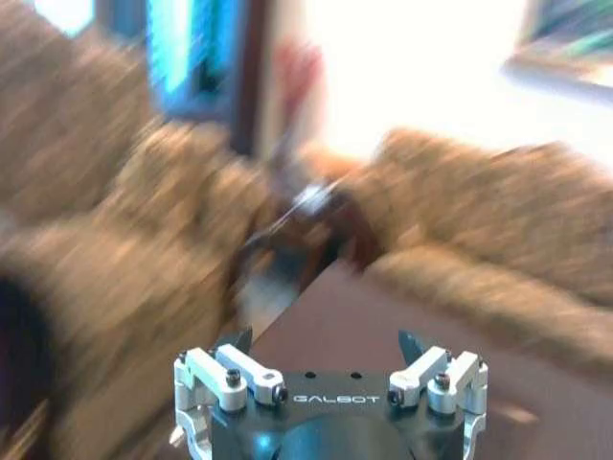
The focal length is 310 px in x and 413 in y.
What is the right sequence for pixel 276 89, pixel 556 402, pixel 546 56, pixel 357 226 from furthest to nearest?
1. pixel 276 89
2. pixel 546 56
3. pixel 357 226
4. pixel 556 402

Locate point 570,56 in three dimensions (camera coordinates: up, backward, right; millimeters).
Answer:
(805, -1896, 1597)

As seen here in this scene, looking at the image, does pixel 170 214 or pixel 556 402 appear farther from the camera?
pixel 170 214

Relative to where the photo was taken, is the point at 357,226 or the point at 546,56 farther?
the point at 546,56

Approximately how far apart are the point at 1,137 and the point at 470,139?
7.875ft

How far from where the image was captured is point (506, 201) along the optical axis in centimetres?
185.3

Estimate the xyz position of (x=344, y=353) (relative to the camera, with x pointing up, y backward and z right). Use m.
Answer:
(-0.223, -0.761, 0.084)

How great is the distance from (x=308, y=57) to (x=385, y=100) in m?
0.68

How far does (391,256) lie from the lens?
172.5 centimetres

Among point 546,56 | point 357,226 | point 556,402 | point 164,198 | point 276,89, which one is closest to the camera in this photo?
point 556,402

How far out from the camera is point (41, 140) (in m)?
1.10

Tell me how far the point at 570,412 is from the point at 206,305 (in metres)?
1.09

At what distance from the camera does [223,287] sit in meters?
1.20

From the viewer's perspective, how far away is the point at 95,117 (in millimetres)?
1226

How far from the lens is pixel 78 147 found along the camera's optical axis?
1180 millimetres

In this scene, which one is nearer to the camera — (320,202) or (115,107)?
(115,107)

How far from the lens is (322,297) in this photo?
3.271 feet

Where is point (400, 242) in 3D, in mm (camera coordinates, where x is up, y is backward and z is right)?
(-50, -1850, 539)

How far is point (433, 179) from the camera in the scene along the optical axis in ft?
6.51

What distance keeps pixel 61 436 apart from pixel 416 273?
1423mm

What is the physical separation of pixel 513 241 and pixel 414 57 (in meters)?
1.14

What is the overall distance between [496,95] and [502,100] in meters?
0.04

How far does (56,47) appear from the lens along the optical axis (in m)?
1.16
